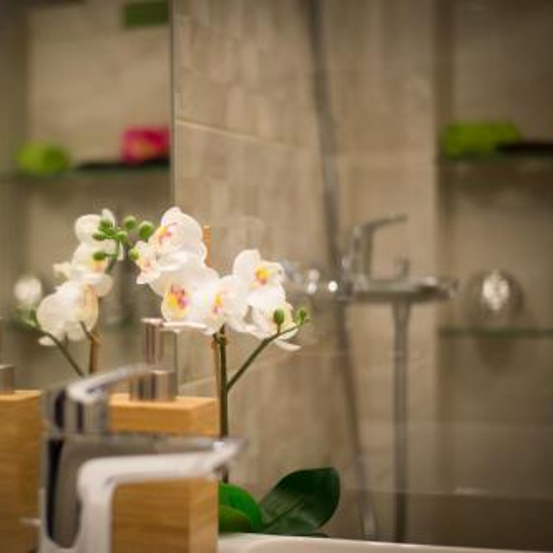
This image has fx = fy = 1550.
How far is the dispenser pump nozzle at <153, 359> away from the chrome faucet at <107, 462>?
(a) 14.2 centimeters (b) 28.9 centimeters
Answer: (a)
